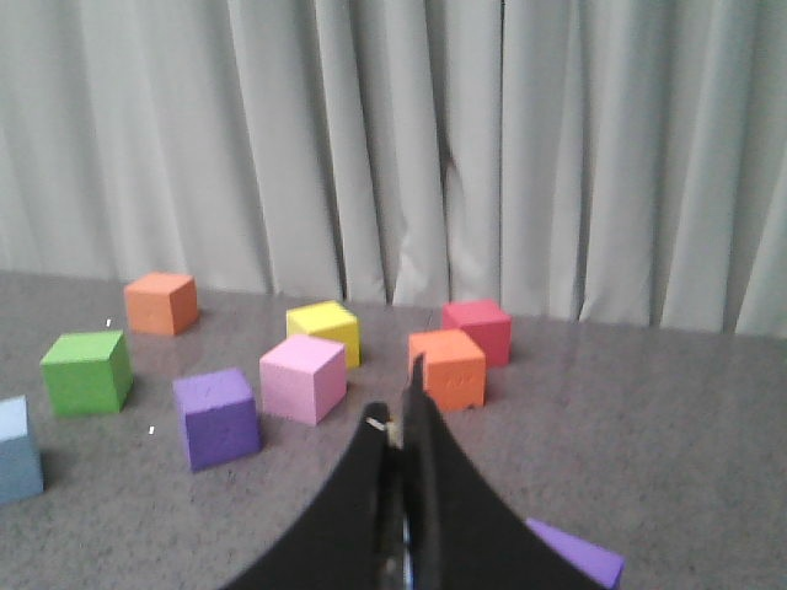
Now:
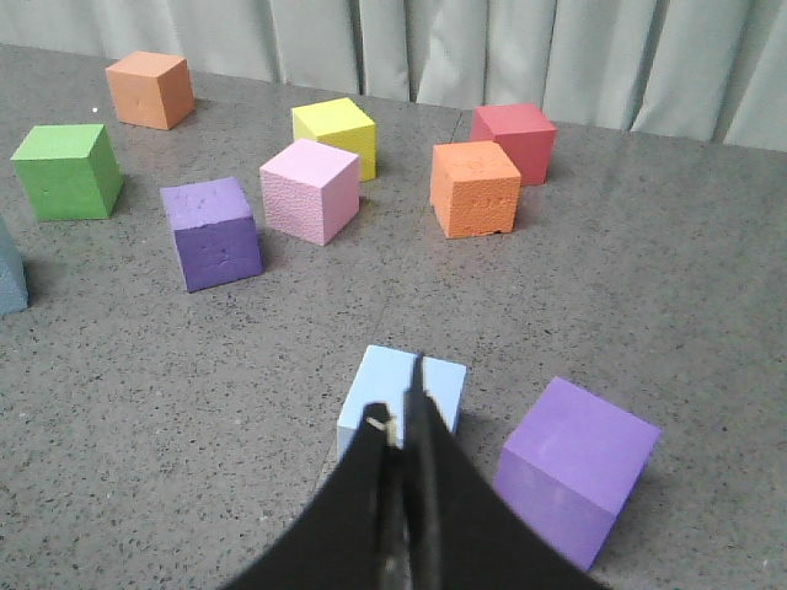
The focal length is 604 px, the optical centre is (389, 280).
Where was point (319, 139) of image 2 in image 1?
[310, 334]
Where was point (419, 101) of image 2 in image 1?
[395, 303]
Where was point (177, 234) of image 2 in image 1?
[188, 417]
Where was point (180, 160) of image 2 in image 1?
[185, 360]
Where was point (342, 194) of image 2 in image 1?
[332, 379]
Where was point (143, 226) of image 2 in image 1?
[151, 417]
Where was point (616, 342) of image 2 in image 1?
[586, 496]
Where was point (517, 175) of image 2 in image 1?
[482, 356]
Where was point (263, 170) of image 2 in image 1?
[262, 361]
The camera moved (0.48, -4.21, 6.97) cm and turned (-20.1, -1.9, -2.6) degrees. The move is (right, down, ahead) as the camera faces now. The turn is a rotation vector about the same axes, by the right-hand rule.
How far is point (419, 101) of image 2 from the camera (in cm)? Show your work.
In image 1: (395, 303)
Lens distortion: small
With the camera's turn undone = (395, 303) rotated by (20.1, 1.9, 2.6) degrees = (420, 85)
Disparity in y = 85 − 101 = -16 px
Pixels from centre = 85 − 280 = -195 px
Depth = (focal length × move down − pixels from centre × move ahead) ÷ disparity = (604 × (-4.21) − (-195) × 6.97) ÷ (-16) = (-2542.84 − (-1359.15)) ÷ (-16) = -1183.69 ÷ (-16) = 74.0 cm
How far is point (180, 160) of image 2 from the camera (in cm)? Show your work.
In image 1: (185, 360)
Lens distortion: small
With the camera's turn undone = (185, 360) rotated by (20.1, 1.9, 2.6) degrees = (205, 137)
Disparity in x = 205 − 180 = 25 px
Pixels from centre = 205 − 389 = -184 px
Depth = (focal length × move right − pixels from centre × move ahead) ÷ disparity = (604 × 0.48 − (-184) × 6.97) ÷ 25 = (289.92 − (-1282.48)) ÷ 25 = 1572.4 ÷ 25 = 62.9 cm
